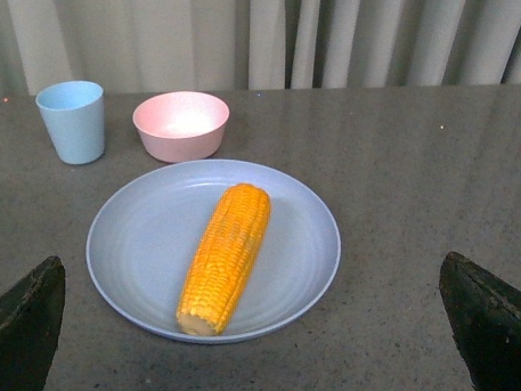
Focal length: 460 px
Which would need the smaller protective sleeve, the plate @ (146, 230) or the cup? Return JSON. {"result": "the cup"}
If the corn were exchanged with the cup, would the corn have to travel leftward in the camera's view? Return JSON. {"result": "yes"}
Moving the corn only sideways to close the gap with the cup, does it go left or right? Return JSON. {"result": "left"}
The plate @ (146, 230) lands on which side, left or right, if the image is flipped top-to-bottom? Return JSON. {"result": "left"}
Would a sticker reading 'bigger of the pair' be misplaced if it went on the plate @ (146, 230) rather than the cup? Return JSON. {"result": "no"}
